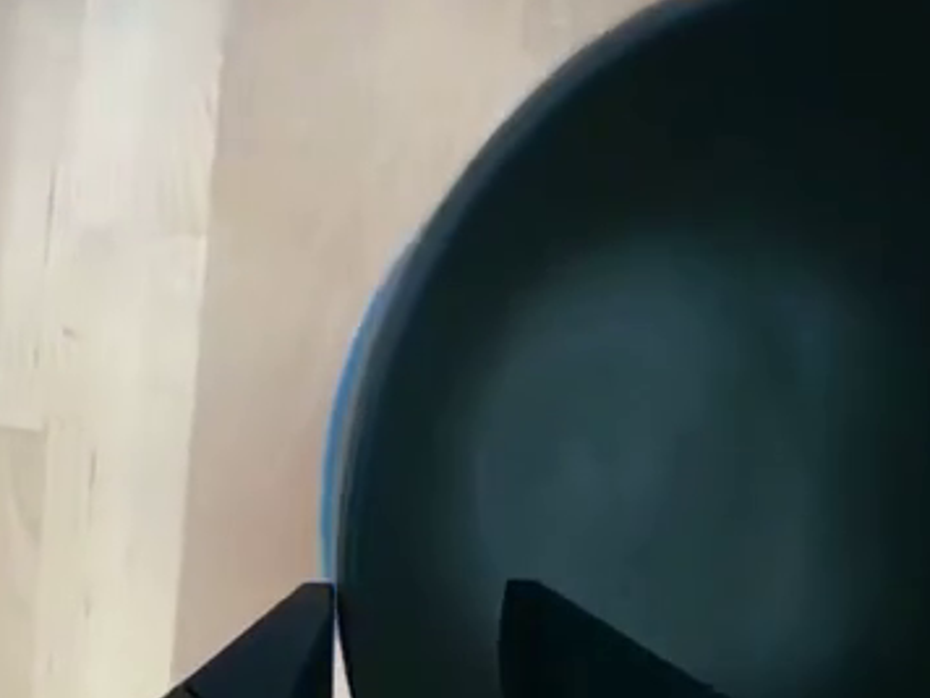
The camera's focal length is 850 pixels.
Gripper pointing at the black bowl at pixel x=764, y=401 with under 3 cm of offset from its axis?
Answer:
no
